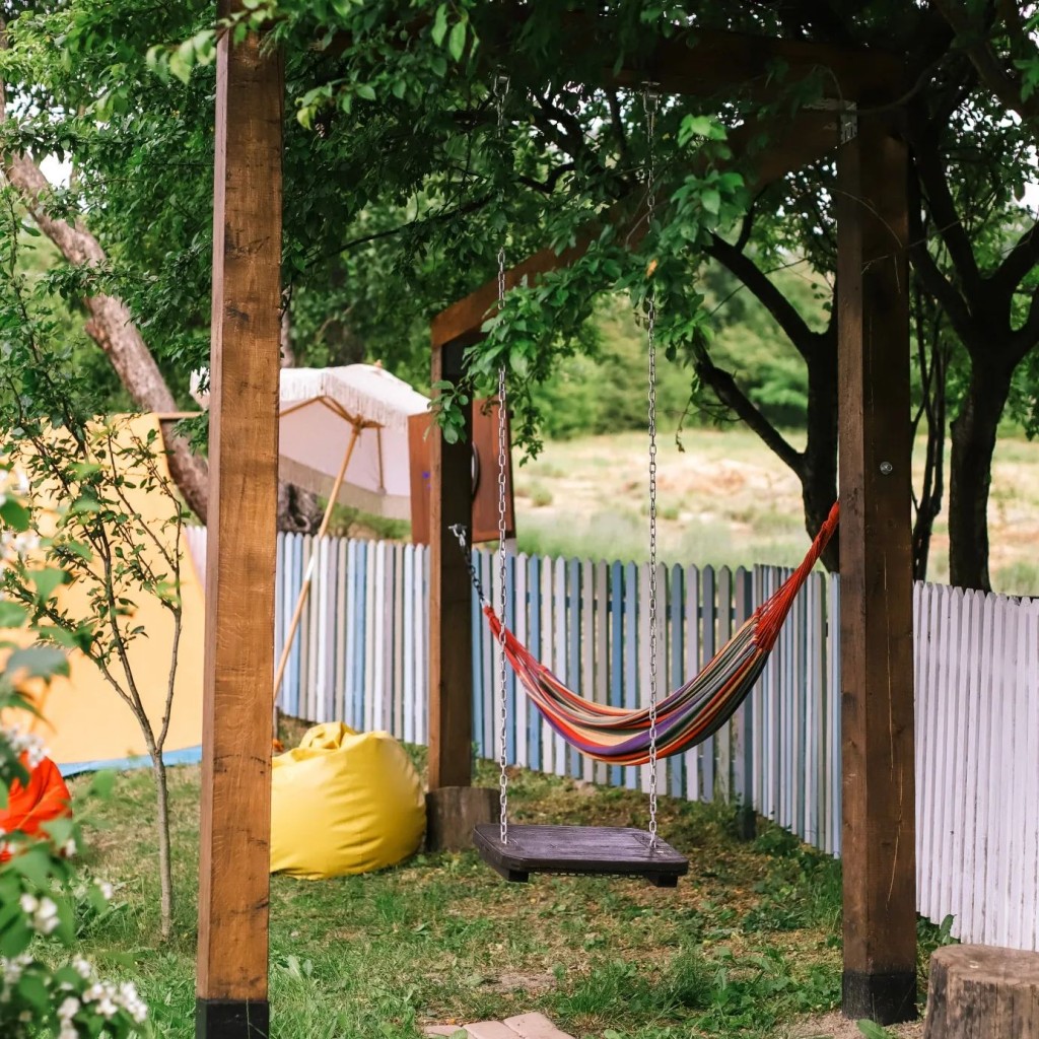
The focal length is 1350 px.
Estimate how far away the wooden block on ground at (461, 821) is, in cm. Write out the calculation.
Endpoints: (426, 818), (497, 818)
Actual span ~ 30.7 cm
Span in the image = 497 - 426 = 71 px
Depth = focal length * actual span / span in the image = 1350 * 30.7 / 71 = 583.7 cm
